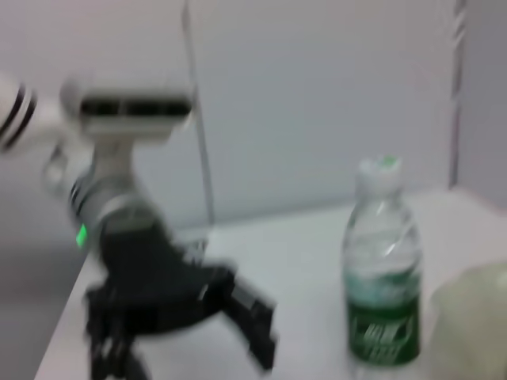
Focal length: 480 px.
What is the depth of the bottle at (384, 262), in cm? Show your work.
Real size ≈ 6.0 cm
Edges: (342, 262), (421, 262)
Apparent size = 421 - 342 = 79 px
Depth = focal length * real size / apparent size = 480 * 6.0 / 79 = 36.5 cm
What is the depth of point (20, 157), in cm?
69.7
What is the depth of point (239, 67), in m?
0.73
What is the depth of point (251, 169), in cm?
78.1
